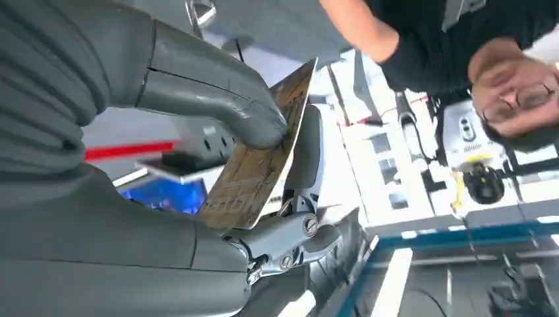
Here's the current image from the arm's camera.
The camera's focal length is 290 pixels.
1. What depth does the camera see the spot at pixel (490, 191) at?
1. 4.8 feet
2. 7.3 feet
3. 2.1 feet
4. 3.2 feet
1
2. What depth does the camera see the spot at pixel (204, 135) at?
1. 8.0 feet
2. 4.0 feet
2
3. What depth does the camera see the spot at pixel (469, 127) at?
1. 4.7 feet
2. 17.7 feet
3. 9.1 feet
1
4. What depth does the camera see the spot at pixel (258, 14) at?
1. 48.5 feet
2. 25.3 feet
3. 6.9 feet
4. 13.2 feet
3
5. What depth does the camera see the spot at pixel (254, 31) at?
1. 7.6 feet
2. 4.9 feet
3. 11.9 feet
1
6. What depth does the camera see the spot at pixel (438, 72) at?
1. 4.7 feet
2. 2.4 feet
2
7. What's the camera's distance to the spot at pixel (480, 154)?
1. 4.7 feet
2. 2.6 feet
1
